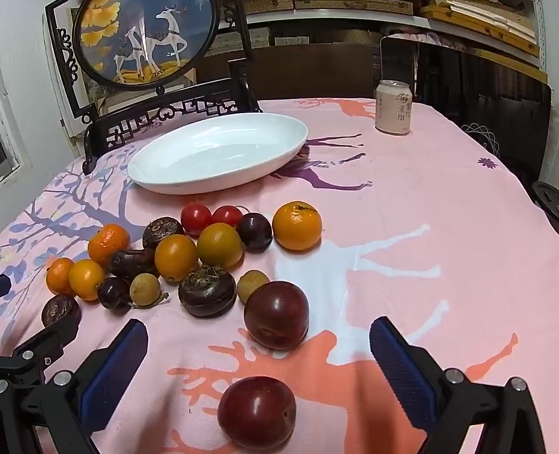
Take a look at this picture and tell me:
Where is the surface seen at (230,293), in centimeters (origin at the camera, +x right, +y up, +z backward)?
(-3.3, -4.6, -17.8)

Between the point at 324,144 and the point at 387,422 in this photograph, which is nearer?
the point at 387,422

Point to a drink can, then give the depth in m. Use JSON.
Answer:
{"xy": [393, 107], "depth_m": 0.387}

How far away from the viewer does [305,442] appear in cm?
10.5

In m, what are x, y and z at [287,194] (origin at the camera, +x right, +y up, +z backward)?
(0.008, 0.035, -0.287)

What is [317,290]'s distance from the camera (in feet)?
0.614

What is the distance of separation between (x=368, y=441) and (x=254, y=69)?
4.276 ft

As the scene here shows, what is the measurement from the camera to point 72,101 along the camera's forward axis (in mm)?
400

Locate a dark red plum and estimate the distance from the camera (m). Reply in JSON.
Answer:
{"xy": [256, 413], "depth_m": 0.096}

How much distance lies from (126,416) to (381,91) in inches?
20.33

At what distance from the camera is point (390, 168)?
1.033ft

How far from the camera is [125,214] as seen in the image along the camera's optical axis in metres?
0.290

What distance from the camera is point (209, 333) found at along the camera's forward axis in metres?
0.165

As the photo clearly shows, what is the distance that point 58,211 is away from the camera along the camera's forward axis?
0.334 m

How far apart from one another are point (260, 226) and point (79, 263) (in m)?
0.164

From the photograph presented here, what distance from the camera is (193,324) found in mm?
170

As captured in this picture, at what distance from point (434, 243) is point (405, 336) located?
3.88 inches

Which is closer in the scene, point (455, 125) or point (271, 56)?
point (455, 125)

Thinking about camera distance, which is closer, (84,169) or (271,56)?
(84,169)
